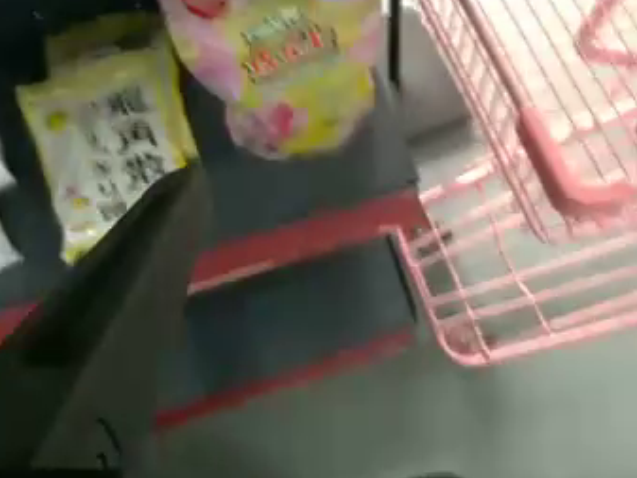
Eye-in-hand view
### Which of the spot at pixel (229, 390) and the spot at pixel (282, 89) is at the front, depth-wise? Answer in a sentence.
Measured from the camera, the closer of the spot at pixel (229, 390) and the spot at pixel (282, 89) is the spot at pixel (282, 89).

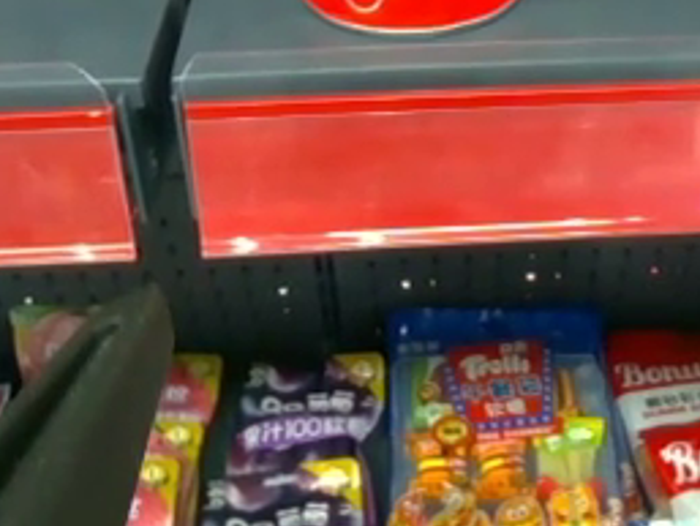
### Which of the spot at pixel (393, 102) and the spot at pixel (393, 508) is at the front, depth-wise? Answer in a sentence.
Measured from the camera, the closer of the spot at pixel (393, 102) and the spot at pixel (393, 508) is the spot at pixel (393, 102).

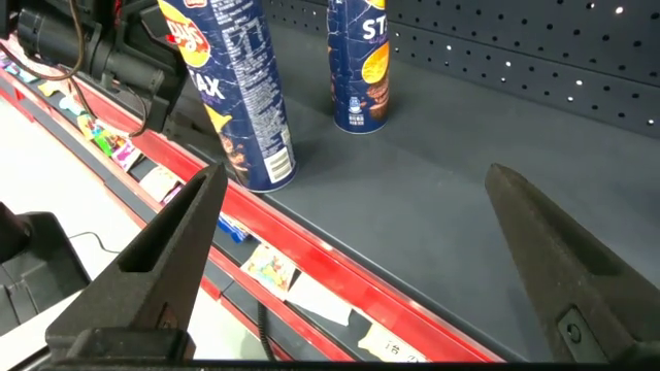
### Which of the spot at pixel (489, 28) and the spot at pixel (411, 256) is at the front, depth-wise? Answer in a sentence.
Measured from the camera, the closer of the spot at pixel (489, 28) and the spot at pixel (411, 256) is the spot at pixel (411, 256).

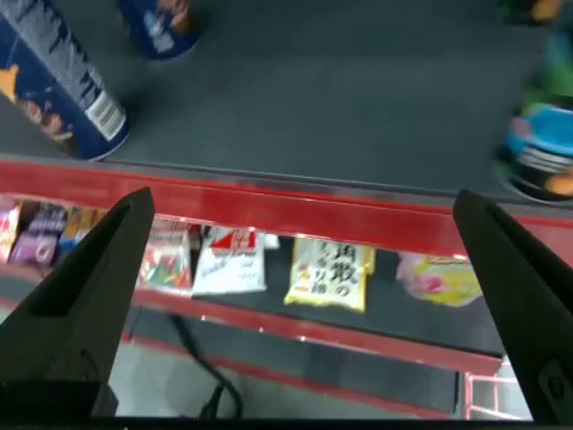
### Which of the spot at pixel (362, 38) and the spot at pixel (67, 63) is at the front, depth-wise? Answer in a sentence.
Measured from the camera, the closer of the spot at pixel (362, 38) and the spot at pixel (67, 63) is the spot at pixel (67, 63).

